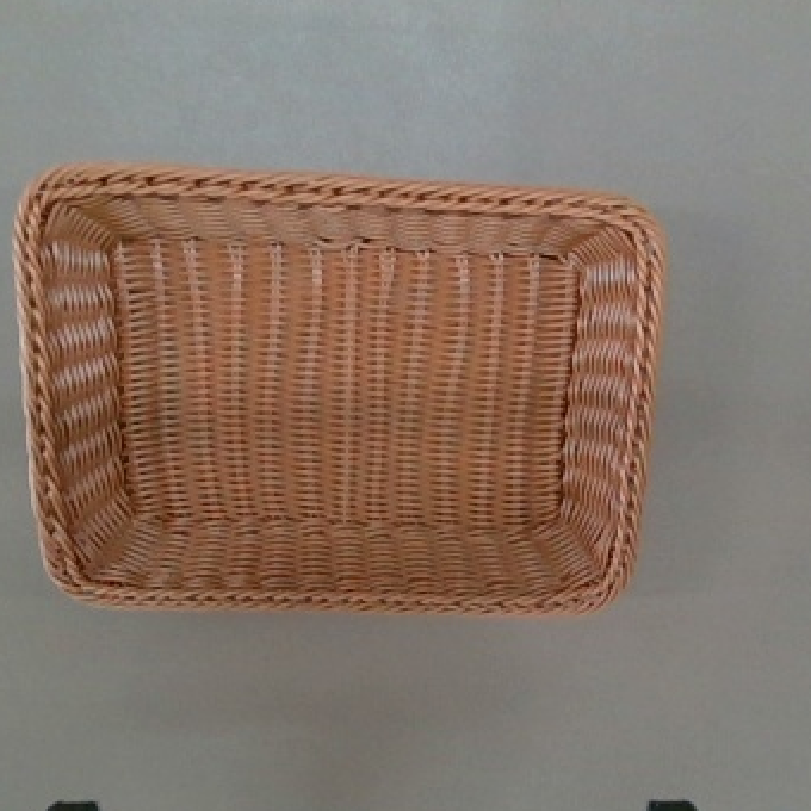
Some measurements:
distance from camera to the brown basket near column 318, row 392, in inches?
The camera is 22.2 in from the brown basket near column 318, row 392.
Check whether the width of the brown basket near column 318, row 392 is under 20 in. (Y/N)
Y.
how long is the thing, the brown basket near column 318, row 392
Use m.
Around 0.343 m, longest side.
